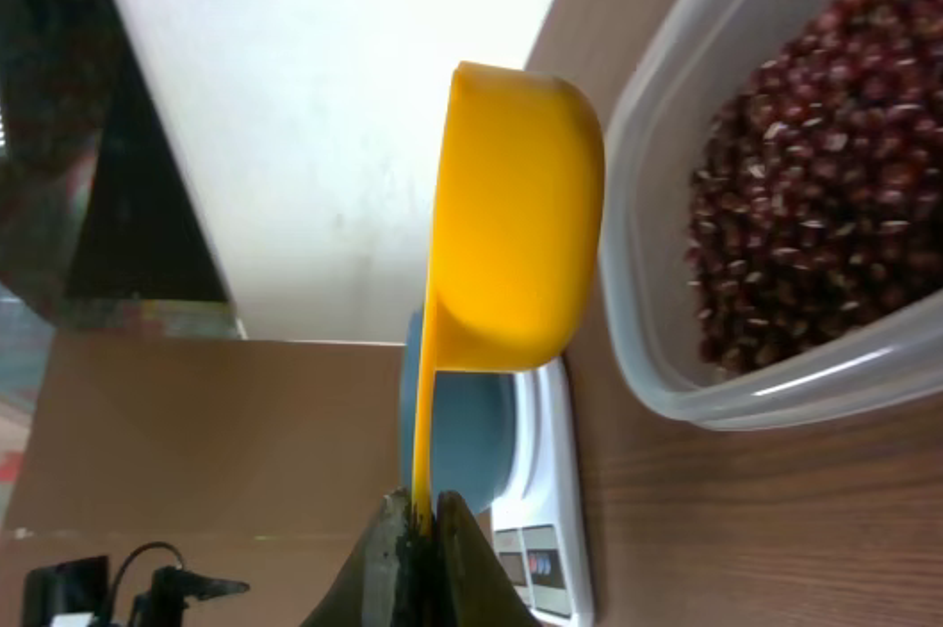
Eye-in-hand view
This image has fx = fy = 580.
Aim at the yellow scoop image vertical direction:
up
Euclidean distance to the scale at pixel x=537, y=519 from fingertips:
33 cm
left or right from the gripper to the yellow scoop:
right
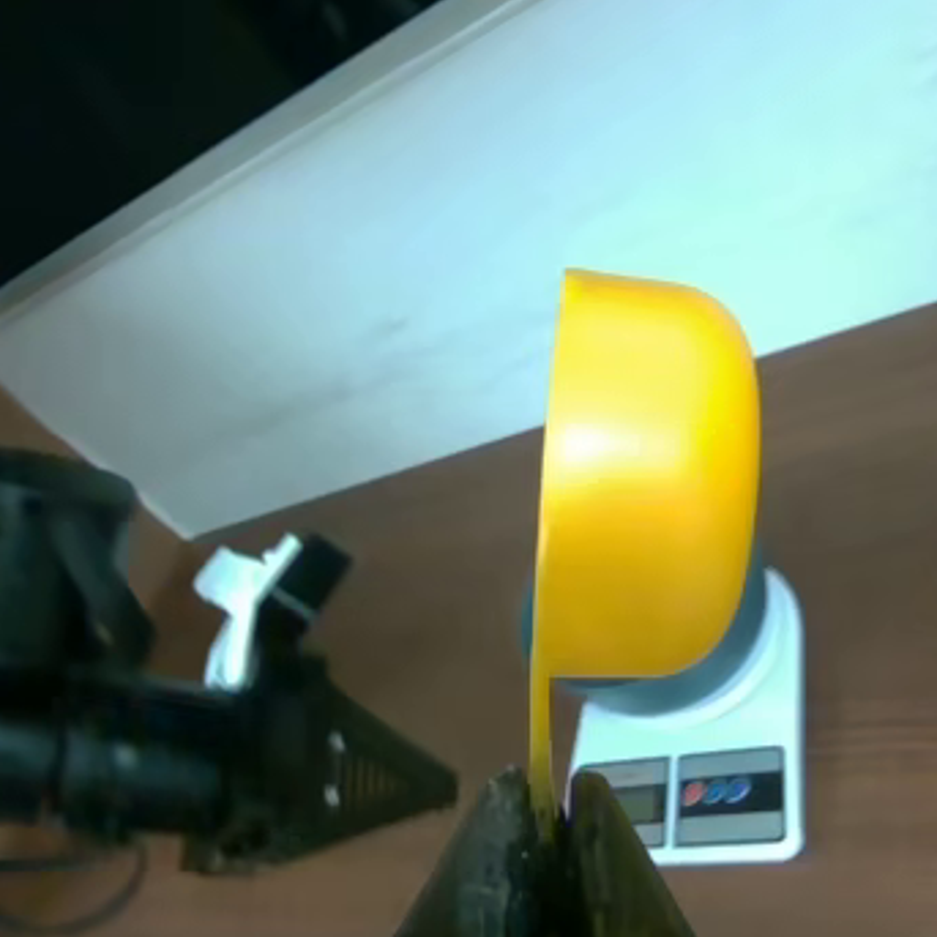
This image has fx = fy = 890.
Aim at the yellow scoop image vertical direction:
up
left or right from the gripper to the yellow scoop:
right
